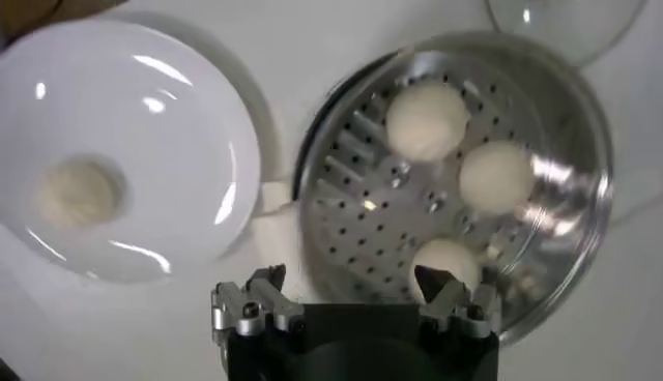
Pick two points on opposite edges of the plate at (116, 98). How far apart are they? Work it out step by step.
True size ~ 32.3 cm
Edge pixels: (130, 24), (130, 282)
Size in the image = 282 - 24 = 258 px
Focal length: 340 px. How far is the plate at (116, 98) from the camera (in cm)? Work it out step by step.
Distance = focal length * true size / size in the image = 340 * 32.3 / 258 = 42.6 cm
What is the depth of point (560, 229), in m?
0.359
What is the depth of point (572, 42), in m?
0.504
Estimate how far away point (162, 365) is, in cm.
50.6
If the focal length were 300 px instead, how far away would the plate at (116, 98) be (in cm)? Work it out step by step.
Distance = focal length * true size / size in the image = 300 * 32.3 / 258 = 37.6 cm
